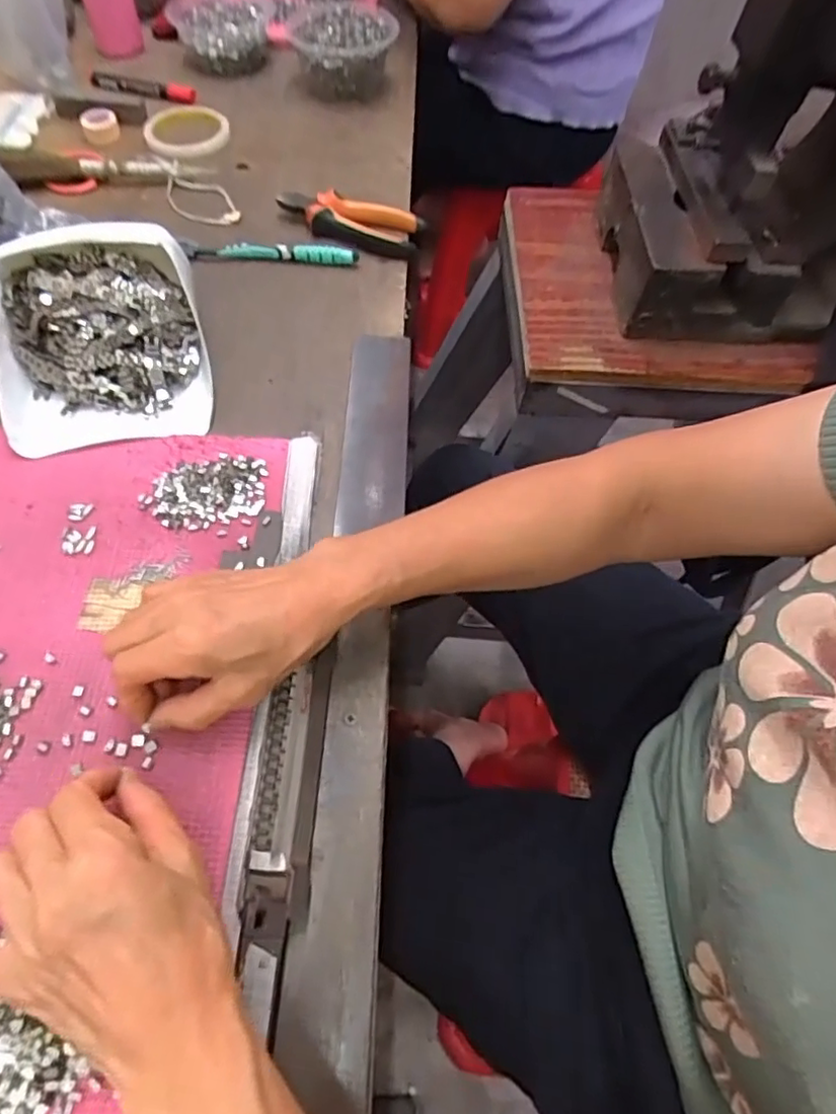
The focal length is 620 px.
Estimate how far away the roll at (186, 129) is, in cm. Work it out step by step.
Edge pixels: (143, 133), (230, 133)
Physical span across the view ≈ 10.3 cm
Apparent span = 230 - 143 = 87 px
Depth = focal length · physical span / apparent span = 620 · 10.3 / 87 = 73.4 cm
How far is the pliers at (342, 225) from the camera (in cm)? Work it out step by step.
Edge pixels: (276, 203), (419, 240)
Physical span across the view ≈ 14.9 cm
Apparent span = √((419 - 276)² + (240 - 203)²) = 148 px
Depth = focal length · physical span / apparent span = 620 · 14.9 / 148 = 62.4 cm
